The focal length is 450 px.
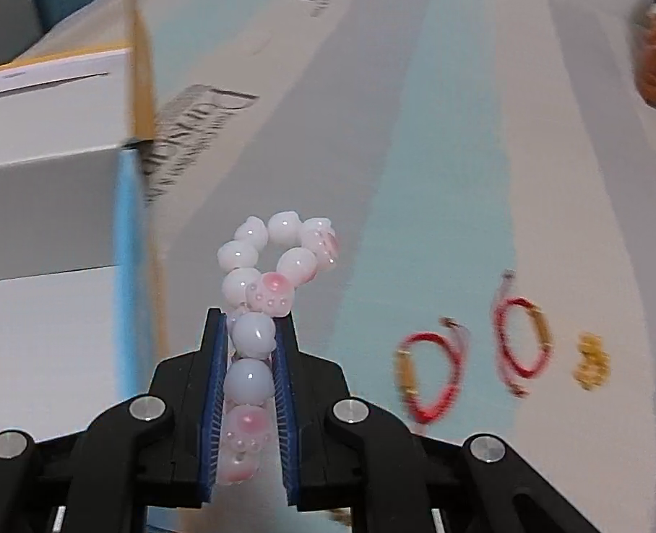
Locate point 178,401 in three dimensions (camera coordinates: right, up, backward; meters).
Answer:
(-0.028, -0.027, -0.079)

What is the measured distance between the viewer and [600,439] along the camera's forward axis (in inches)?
11.11

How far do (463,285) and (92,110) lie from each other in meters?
0.438

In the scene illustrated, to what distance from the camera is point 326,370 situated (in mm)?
96

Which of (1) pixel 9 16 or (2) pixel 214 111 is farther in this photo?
(1) pixel 9 16

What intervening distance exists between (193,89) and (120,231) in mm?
396

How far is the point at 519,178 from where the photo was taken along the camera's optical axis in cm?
47.7

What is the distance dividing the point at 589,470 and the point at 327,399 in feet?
0.983

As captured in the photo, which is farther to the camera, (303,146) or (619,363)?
(303,146)

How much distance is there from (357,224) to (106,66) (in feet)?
1.111

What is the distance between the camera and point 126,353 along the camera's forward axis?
0.181 meters

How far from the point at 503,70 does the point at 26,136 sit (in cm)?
71.7

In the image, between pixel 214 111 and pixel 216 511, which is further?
pixel 214 111

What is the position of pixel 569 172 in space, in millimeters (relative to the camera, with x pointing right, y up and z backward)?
(312, 107, -498)

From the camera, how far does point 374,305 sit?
0.347m

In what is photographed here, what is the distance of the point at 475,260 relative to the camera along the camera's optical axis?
15.23 inches

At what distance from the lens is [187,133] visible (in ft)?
1.564

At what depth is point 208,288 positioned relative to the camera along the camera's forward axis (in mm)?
342

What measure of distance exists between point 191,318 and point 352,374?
0.127m

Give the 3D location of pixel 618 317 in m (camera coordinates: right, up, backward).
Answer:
(0.278, -0.055, -0.355)

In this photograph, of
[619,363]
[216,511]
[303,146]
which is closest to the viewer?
[216,511]

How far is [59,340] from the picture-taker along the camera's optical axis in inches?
11.58

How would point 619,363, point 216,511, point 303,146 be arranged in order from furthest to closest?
point 303,146
point 619,363
point 216,511
